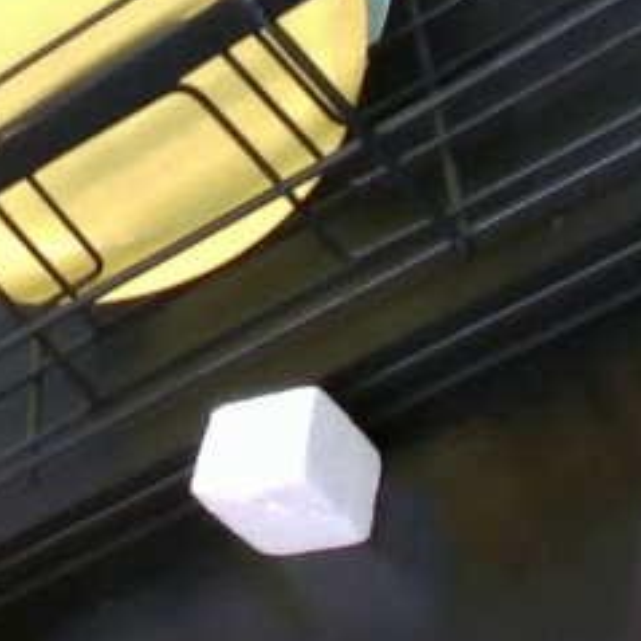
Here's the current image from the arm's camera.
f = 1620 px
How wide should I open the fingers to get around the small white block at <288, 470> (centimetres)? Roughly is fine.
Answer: 5 cm
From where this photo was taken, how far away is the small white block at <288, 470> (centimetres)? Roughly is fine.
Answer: 42 cm
